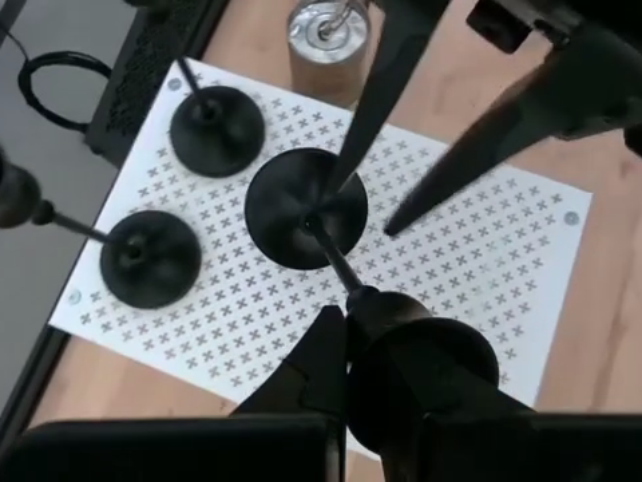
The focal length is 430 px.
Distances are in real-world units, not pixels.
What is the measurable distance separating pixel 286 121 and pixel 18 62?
158.8 cm

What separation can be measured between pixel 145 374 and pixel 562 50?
1.363 ft

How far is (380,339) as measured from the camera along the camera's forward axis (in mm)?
84

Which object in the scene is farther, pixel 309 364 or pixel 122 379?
pixel 122 379

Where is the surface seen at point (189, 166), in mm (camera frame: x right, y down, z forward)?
(-93, -52, 302)

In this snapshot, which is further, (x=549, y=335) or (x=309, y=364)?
(x=549, y=335)

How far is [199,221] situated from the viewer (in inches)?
11.88

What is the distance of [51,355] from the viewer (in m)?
0.400

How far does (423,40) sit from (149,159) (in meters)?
0.239

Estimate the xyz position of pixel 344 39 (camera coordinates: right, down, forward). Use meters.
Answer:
(0.021, -0.181, 0.392)

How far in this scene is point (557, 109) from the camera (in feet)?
0.401

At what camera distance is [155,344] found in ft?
0.932

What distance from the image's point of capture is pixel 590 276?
0.430 m

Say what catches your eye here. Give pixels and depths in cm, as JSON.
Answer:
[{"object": "smooth white perforated board", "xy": [503, 268], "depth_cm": 29.4}]

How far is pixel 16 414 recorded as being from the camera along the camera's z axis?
0.387 m

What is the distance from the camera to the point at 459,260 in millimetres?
296

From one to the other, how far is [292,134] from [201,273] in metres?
0.118

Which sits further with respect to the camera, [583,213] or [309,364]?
[583,213]
